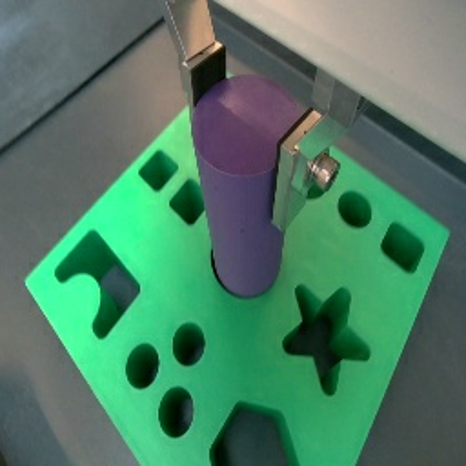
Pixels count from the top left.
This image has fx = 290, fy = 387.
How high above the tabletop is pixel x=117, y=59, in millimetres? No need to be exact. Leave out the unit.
0

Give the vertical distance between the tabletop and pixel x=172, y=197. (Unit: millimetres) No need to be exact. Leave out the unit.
50

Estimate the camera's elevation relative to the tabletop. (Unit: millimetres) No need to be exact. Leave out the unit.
242

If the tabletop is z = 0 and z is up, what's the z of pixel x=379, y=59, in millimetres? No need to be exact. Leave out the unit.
198

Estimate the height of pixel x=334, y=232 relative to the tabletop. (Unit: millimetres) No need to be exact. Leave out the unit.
50

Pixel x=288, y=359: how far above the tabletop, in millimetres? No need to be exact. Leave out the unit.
50

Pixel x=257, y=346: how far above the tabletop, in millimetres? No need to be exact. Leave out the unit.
50

